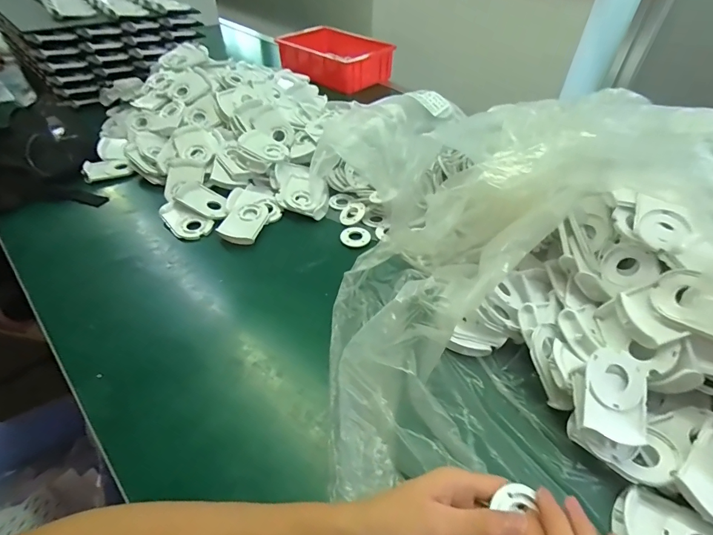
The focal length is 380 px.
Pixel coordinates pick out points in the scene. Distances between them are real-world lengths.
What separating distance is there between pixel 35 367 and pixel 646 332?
169.0 centimetres

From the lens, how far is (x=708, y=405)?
34.7cm

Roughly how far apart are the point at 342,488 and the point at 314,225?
0.390 m

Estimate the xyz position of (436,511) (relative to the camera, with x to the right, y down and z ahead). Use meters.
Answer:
(0.053, 0.163, 0.256)

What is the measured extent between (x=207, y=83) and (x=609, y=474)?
89.6 centimetres

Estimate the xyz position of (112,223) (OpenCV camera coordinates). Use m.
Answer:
(-0.378, -0.069, 0.610)

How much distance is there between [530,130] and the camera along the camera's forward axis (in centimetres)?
47.1

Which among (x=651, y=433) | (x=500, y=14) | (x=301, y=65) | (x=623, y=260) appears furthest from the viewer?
(x=500, y=14)

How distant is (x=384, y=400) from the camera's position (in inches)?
14.59

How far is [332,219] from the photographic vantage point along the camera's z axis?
2.049 feet

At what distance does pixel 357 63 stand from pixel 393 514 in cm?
103.7

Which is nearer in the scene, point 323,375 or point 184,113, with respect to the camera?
point 323,375

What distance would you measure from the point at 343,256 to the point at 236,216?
179 millimetres

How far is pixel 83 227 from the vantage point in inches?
23.63

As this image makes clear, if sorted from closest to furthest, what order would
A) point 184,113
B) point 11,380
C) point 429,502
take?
point 429,502 < point 184,113 < point 11,380

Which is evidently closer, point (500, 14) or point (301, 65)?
point (301, 65)

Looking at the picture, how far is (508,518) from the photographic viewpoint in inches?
9.62

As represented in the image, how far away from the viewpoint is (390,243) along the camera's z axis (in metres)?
0.495

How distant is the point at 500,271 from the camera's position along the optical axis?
0.379 meters

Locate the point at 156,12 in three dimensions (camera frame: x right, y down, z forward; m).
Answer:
(-0.488, -0.624, 0.950)

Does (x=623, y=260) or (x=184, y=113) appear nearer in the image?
(x=623, y=260)

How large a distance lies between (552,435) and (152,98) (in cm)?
92.6

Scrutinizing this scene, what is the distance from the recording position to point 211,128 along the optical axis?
0.722m
